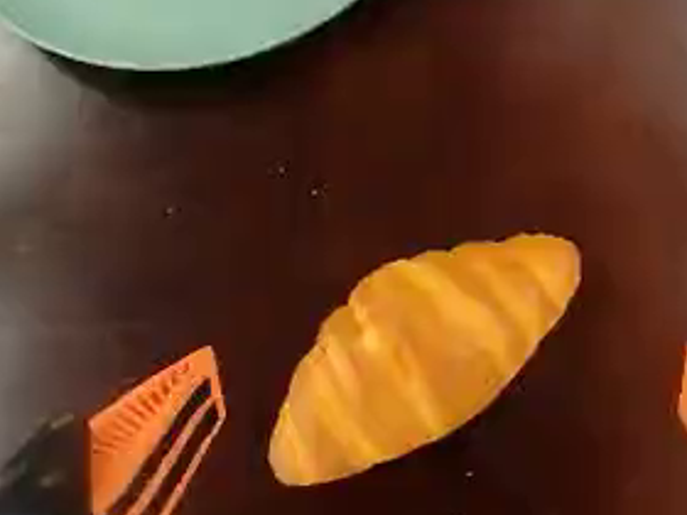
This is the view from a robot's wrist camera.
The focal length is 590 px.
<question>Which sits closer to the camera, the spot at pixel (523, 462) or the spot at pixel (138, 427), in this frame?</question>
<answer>the spot at pixel (138, 427)</answer>
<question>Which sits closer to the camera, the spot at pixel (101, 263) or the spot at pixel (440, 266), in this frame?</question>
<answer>the spot at pixel (440, 266)</answer>
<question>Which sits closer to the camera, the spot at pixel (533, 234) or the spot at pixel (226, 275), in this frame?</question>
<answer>the spot at pixel (533, 234)</answer>
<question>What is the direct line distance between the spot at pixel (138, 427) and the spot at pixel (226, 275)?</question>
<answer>12.5 cm</answer>
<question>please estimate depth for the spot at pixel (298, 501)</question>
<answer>24.1 cm</answer>
